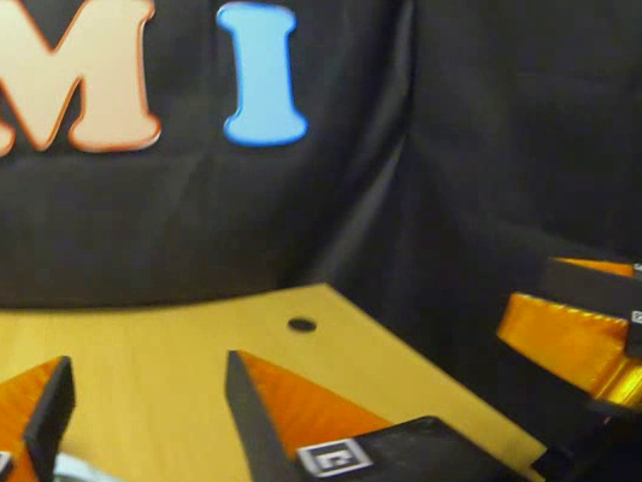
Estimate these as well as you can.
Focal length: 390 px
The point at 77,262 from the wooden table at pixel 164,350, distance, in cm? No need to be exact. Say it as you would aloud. twenty-two centimetres
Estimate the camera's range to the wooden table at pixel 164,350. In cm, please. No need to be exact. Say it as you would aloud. fifty-four centimetres
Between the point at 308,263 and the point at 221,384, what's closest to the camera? the point at 221,384
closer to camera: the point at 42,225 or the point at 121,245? the point at 42,225
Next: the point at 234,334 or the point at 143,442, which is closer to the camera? the point at 143,442
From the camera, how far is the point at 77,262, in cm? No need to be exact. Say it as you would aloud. fifty-four centimetres
